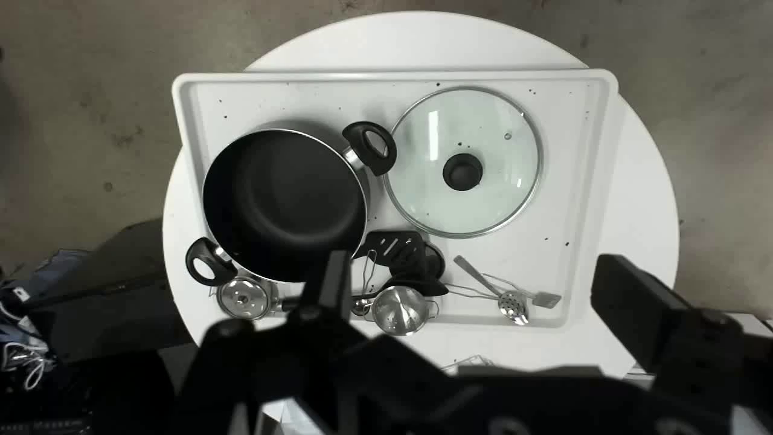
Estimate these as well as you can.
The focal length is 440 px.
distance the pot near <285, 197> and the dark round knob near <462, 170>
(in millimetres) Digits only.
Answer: 305
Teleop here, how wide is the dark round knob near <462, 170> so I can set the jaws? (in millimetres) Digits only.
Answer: 61
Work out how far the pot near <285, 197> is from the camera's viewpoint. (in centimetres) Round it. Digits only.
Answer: 76
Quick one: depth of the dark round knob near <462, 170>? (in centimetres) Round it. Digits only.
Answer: 68
